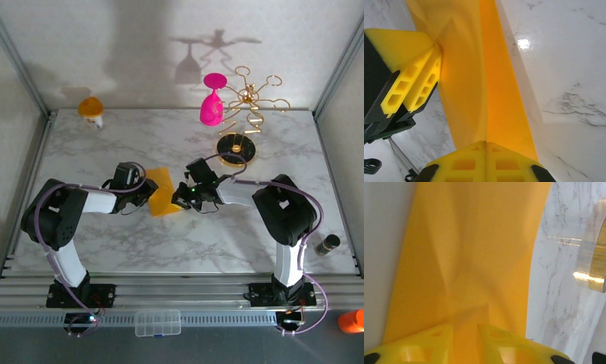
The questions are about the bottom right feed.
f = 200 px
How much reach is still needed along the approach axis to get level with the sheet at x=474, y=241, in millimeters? 17 millimeters more.
